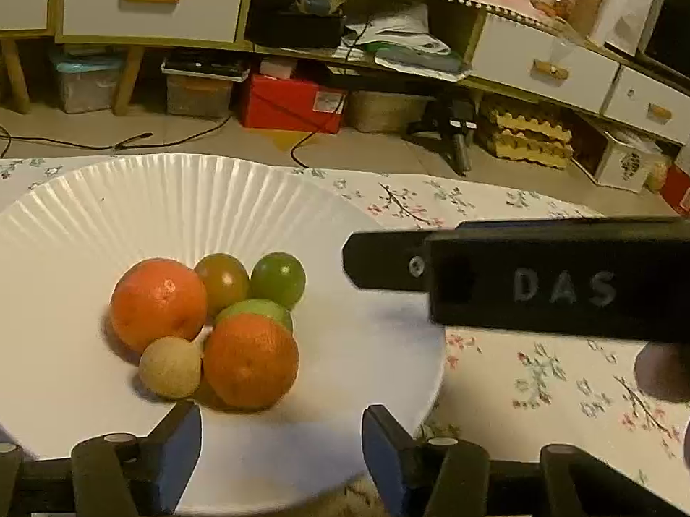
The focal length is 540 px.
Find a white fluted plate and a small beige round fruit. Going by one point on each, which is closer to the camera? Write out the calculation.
White fluted plate: at (66, 246), depth ≈ 24.7 cm
Small beige round fruit: at (171, 367), depth ≈ 20.0 cm
Comparison: 20.0 < 24.7
Answer: small beige round fruit
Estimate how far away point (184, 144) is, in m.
1.064
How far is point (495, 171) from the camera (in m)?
1.268
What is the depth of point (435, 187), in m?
0.398
